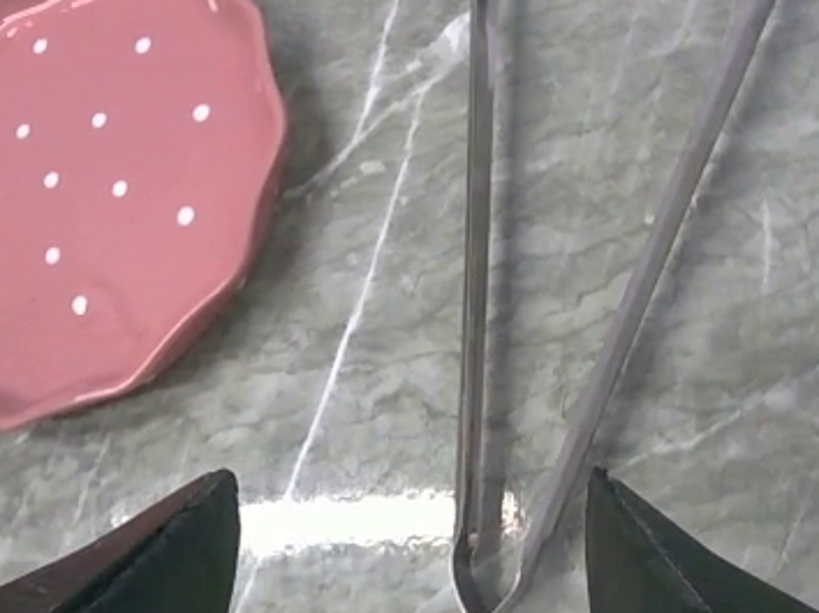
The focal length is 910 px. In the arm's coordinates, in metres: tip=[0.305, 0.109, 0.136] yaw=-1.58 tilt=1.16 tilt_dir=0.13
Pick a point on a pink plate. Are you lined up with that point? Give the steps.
Pink plate: pixel (58, 181)
Spot straight below the gripper: (553, 552)
Offset right in the picture ~ -0.185 m
Offset up in the picture ~ 0.143 m
Picture right, in the arm's axes = (cos(yaw), sin(yaw)) = (cos(-1.58), sin(-1.58)) = (-0.009, -1.000)
Picture up, in the arm's axes = (-sin(yaw), cos(yaw)) = (1.000, -0.009)
Move = offset right * picture right + offset up * picture up = -0.185 * (-0.009, -1.000) + 0.143 * (1.000, -0.009) = (0.145, 0.184) m
New position = tip + move = (0.305, 0.109) + (0.145, 0.184) = (0.450, 0.293) m
Distance to move = sqrt(0.145**2 + 0.184**2) = 0.234 m
Lined up (within 0.02 m)? 0.234 >= 0.02, so no
